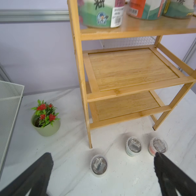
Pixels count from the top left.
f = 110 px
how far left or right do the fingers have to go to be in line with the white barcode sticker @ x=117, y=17 About 20 millimetres to the right, I think.
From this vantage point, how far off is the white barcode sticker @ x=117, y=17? I'd say 174 millimetres.
